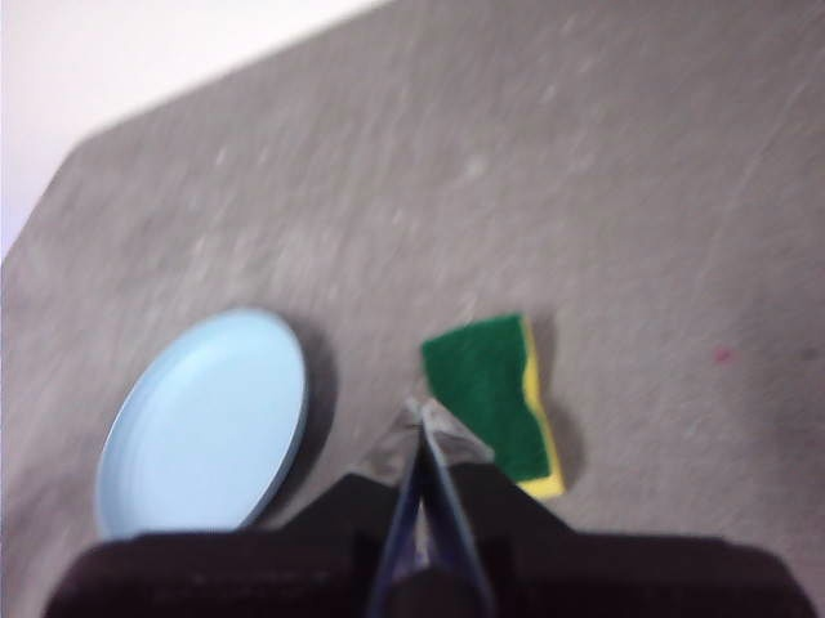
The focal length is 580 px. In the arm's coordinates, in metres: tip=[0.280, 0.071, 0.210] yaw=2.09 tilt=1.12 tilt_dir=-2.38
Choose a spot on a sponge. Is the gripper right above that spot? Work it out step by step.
Sponge: at (482, 363)
Where the gripper would land: (607, 609)
Gap right in the image ≈ -0.037 m
Gap up in the image ≈ 0.123 m
Image right, in the arm's axes = (cos(yaw), sin(yaw)) = (cos(2.09), sin(2.09)) = (-0.496, 0.868)
Image up, in the arm's axes = (-sin(yaw), cos(yaw)) = (-0.868, -0.496)
Move = gap right × image right + gap up × image up = -0.037 × (-0.496, 0.868) + 0.123 × (-0.868, -0.496) = (-0.088, -0.093) m
New position = tip + move = (0.280, 0.071) + (-0.088, -0.093) = (0.192, -0.022) m
Distance to move = √((-0.088)² + (-0.093)²) = 0.128 m
Lined up (within 0.02 m)? 0.128 ≥ 0.02, so no
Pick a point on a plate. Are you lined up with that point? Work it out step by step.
Plate: at (204, 437)
Where the gripper would land: (607, 609)
Gap right in the image ≈ -0.285 m
Gap up in the image ≈ 0.148 m
Image right, in the arm's axes = (cos(yaw), sin(yaw)) = (cos(2.09), sin(2.09)) = (-0.496, 0.868)
Image up, in the arm's axes = (-sin(yaw), cos(yaw)) = (-0.868, -0.496)
Move = gap right × image right + gap up × image up = -0.285 × (-0.496, 0.868) + 0.148 × (-0.868, -0.496) = (0.013, -0.321) m
New position = tip + move = (0.280, 0.071) + (0.013, -0.321) = (0.293, -0.250) m
Distance to move = √(0.013² + (-0.321)²) = 0.321 m
Lined up (within 0.02 m)? 0.321 ≥ 0.02, so no
